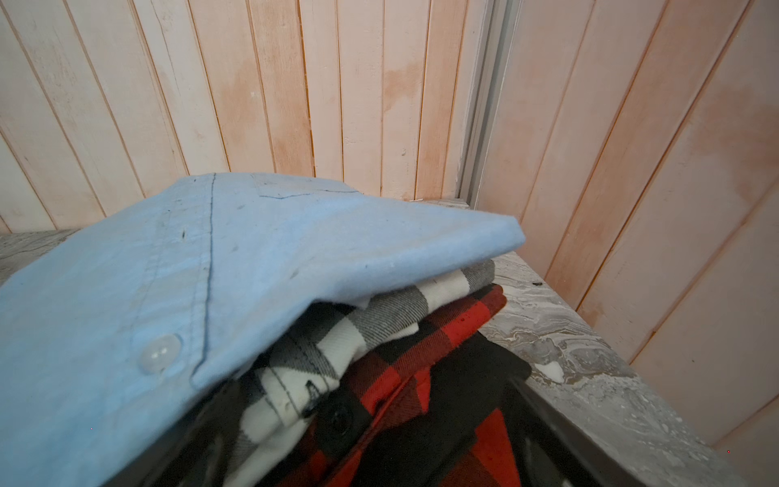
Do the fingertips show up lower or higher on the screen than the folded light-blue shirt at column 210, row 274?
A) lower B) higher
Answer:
A
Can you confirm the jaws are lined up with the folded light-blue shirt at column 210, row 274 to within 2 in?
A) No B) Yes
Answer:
A
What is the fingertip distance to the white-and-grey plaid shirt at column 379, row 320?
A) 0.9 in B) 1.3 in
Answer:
B
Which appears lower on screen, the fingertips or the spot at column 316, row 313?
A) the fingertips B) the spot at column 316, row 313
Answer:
A
